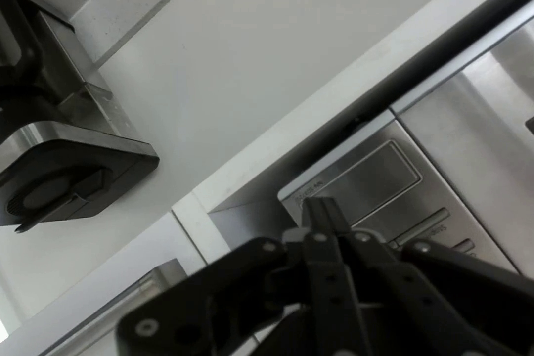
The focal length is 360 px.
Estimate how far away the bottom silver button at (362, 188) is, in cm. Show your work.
Real size ~ 3.0 cm
Edges: (350, 168), (375, 209)
Size in pixels = sqrt((375 - 350)**2 + (209 - 168)**2) = 48 px
Depth = focal length * real size / size in pixels = 360 * 3.0 / 48 = 22.5 cm
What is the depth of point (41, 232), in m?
0.712
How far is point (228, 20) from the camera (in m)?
0.616
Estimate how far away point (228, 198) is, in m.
0.237
